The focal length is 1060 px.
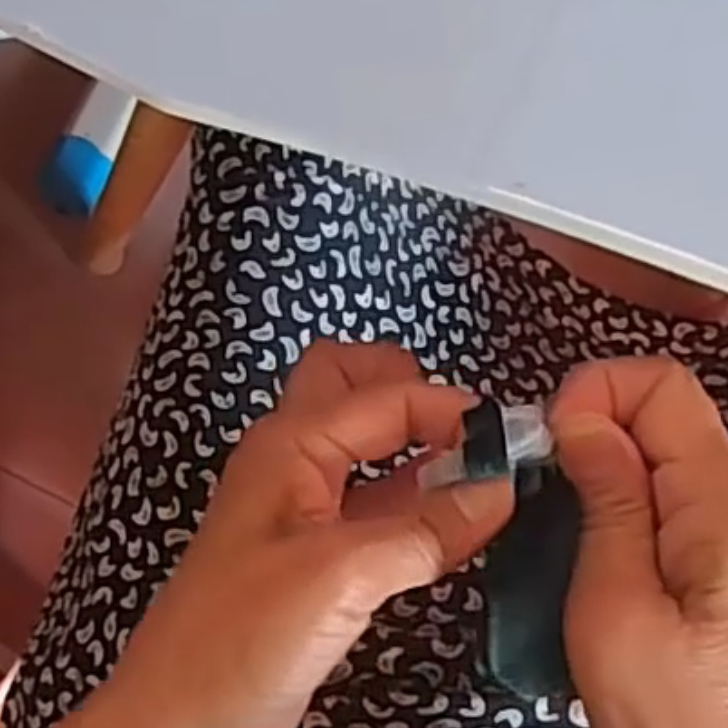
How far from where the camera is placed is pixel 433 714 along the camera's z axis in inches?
16.11

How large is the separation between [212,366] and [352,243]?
3.77 inches

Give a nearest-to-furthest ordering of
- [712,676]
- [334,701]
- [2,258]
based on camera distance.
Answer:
[712,676] → [334,701] → [2,258]

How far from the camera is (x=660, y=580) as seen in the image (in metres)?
0.281

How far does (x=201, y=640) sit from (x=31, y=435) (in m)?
0.732

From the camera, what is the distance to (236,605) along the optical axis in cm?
26.3

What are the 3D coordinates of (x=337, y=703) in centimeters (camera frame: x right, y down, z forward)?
(-1.1, 12.7, 40.4)

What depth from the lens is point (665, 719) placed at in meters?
0.267

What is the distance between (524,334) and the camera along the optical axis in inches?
22.82

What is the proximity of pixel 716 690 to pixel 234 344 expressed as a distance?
25.1 cm

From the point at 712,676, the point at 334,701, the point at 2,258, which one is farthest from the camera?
the point at 2,258

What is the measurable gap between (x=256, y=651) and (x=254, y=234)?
0.815 ft

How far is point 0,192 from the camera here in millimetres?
902

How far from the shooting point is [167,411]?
452 millimetres

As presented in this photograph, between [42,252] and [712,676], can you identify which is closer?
[712,676]

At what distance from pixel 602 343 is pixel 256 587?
0.379 m

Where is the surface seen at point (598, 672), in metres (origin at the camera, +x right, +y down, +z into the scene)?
(0.056, 0.075, 0.271)

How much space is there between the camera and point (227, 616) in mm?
262

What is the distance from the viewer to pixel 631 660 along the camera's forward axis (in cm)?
26.8

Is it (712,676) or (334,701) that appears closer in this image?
(712,676)

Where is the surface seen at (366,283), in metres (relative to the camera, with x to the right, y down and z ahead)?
(0.000, -0.039, 0.508)
